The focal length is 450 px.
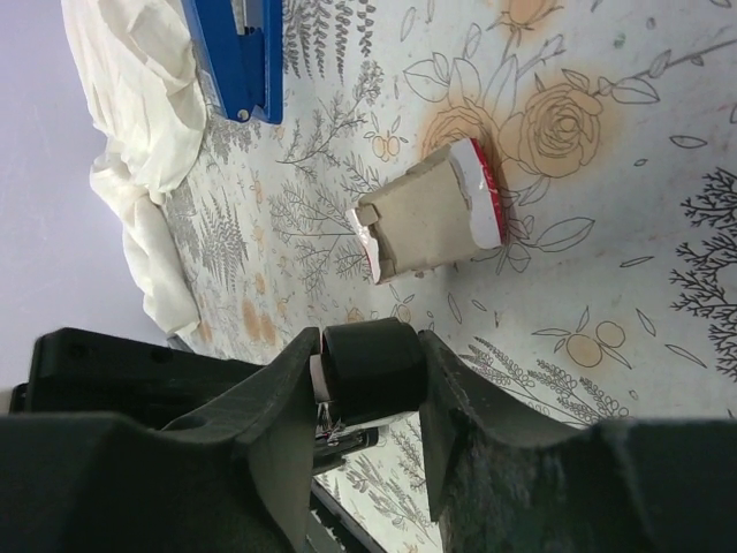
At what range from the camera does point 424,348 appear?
0.13 metres

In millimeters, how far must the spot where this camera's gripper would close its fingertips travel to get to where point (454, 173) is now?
66

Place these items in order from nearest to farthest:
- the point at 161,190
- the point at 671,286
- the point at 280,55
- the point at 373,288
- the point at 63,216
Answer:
the point at 671,286 < the point at 373,288 < the point at 280,55 < the point at 161,190 < the point at 63,216

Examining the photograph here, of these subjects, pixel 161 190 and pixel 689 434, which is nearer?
pixel 689 434

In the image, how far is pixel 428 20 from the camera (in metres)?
0.16

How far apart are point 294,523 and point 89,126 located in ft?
2.79

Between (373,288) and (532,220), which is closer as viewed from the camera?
(532,220)

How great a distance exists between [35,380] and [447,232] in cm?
17.6

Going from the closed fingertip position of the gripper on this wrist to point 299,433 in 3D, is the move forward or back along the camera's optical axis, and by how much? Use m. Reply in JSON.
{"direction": "back", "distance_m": 0.049}

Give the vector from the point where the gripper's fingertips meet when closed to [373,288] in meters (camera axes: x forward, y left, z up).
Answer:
(0.080, -0.001, 0.015)

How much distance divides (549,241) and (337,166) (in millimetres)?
125

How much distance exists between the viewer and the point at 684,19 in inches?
3.94

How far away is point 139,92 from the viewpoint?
0.41 meters

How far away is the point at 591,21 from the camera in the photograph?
11.6cm

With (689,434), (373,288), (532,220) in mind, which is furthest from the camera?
(373,288)

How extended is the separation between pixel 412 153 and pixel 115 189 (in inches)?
22.61

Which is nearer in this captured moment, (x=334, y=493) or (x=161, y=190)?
(x=334, y=493)

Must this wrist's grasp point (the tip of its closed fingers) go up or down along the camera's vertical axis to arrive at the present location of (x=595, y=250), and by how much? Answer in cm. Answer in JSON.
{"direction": "up", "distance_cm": 2.8}

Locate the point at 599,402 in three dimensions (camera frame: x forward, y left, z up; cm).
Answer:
(13.9, -7.0, -3.7)

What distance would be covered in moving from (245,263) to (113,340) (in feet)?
0.62

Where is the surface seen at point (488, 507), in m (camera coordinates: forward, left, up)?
(0.061, -0.016, -0.031)

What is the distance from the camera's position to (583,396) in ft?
0.47

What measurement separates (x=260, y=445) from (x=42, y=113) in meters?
0.86

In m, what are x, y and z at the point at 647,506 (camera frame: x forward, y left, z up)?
(0.031, -0.019, -0.016)

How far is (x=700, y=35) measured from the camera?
0.323 feet

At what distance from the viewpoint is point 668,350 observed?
0.388ft

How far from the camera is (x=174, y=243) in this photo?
60.1 cm
